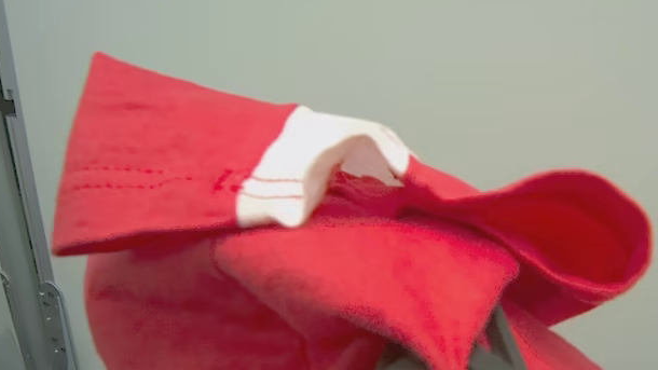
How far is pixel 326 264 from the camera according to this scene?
9.8 cm

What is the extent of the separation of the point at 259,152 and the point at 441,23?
0.433 m

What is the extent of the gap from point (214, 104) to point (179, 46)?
0.527 m

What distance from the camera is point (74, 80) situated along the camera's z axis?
0.701 m

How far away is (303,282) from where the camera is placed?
0.097m

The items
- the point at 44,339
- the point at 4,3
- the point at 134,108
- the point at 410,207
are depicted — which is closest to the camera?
the point at 410,207

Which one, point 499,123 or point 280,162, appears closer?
point 280,162

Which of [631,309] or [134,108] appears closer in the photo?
[134,108]

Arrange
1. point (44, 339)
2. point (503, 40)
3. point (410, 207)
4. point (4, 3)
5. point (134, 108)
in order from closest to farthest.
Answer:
point (410, 207)
point (134, 108)
point (503, 40)
point (4, 3)
point (44, 339)

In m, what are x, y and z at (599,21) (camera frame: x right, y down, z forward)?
(0.241, -0.149, 0.455)

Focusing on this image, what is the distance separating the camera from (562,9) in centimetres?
46.5

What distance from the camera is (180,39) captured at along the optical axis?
626 mm

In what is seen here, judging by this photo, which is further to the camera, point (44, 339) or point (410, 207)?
point (44, 339)

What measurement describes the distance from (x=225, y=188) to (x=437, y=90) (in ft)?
1.464

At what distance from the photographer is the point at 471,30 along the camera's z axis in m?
0.502

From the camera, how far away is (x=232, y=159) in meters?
0.123

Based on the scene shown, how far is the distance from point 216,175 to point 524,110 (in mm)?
447

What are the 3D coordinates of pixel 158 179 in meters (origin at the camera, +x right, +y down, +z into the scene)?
(-0.035, -0.001, 0.121)

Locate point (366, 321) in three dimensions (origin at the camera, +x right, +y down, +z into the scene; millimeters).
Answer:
(6, 23, 88)

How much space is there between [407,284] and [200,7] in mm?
568

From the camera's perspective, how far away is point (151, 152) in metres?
0.126

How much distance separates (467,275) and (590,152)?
0.463m

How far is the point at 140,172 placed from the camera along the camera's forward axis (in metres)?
0.123
